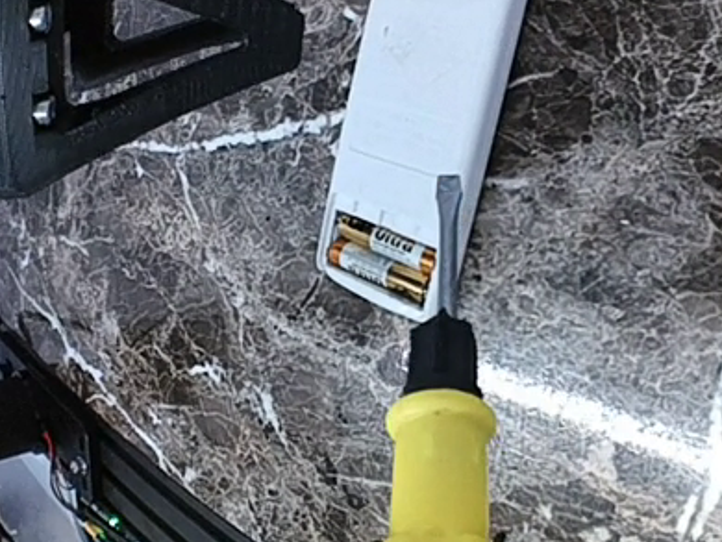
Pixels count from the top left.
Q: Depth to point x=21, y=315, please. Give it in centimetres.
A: 48.8 centimetres
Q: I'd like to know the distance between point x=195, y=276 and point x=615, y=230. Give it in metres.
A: 0.208 metres
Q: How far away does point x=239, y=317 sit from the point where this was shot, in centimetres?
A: 29.2 centimetres
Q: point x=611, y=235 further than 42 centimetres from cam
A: nope
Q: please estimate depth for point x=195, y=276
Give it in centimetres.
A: 31.1 centimetres
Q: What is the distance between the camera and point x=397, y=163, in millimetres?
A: 205 millimetres
